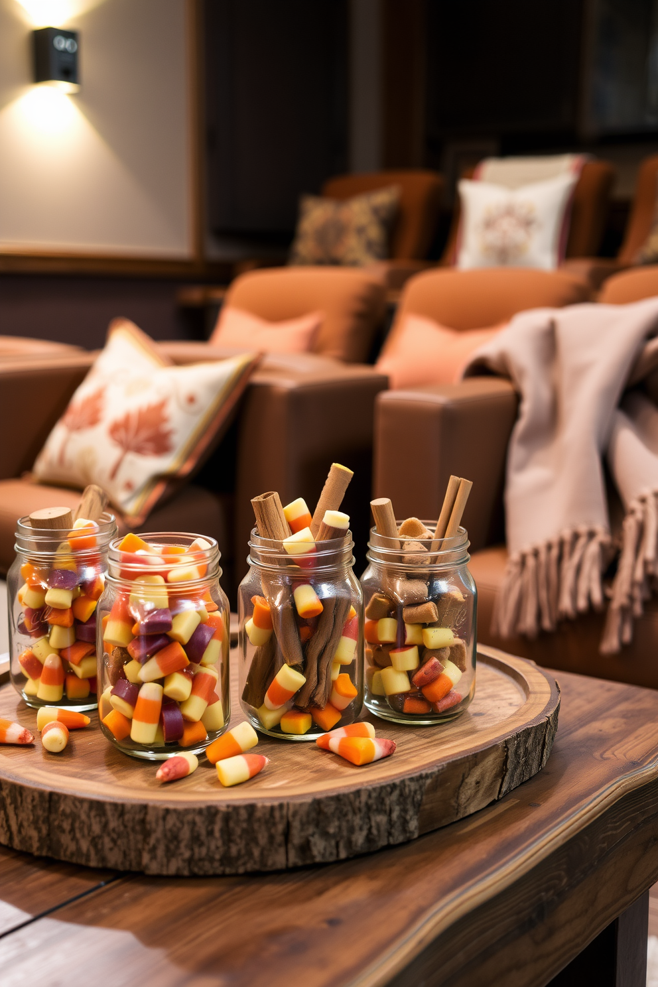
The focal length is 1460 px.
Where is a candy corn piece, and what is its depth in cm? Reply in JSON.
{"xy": [361, 748], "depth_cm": 83.3}
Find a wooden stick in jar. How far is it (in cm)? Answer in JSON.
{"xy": [331, 493], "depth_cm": 87.6}
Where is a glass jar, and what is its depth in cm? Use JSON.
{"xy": [163, 645], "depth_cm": 81.3}
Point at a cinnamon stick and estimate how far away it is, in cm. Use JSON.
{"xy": [316, 653], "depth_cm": 84.7}
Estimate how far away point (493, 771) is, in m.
0.85
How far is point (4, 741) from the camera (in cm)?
85.6
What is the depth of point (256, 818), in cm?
77.9
